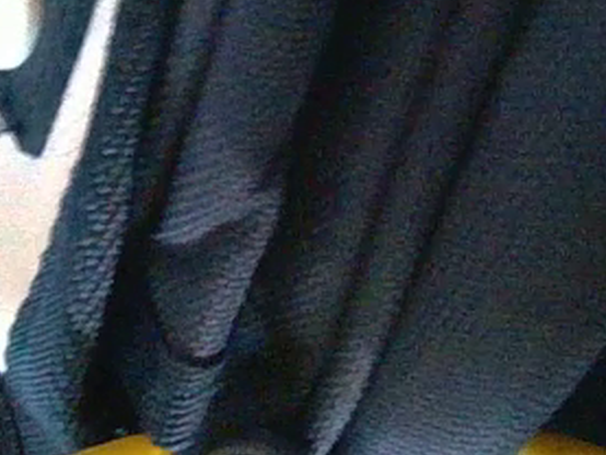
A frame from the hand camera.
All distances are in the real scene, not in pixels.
distance from the spot at x=154, y=307 to the spot at x=14, y=257?
20 millimeters
Quick one: depth of the spot at x=394, y=40?
A) 139 millimeters
B) 266 millimeters
C) 73 millimeters
C
Does the spot at x=154, y=307 lie farther from the camera than the spot at x=569, y=149?
A) No
B) Yes
B
Please tell me the depth of the spot at x=416, y=49 as seen from the camera.
A) 72 millimeters
B) 29 millimeters
C) 19 millimeters
D) 46 millimeters
A
How far is the spot at x=569, y=149 from the spot at x=416, y=49?
15 millimeters
Estimate depth: the spot at x=14, y=257.
A) 217 millimeters
B) 98 millimeters
C) 146 millimeters
B
From the camera, how far is the spot at x=451, y=261?
A) 154 millimeters
B) 75 millimeters
B
Give the depth of the spot at x=88, y=215 relative to the camera.
A) 16 millimeters
B) 86 millimeters
C) 49 millimeters
D) 28 millimeters
B
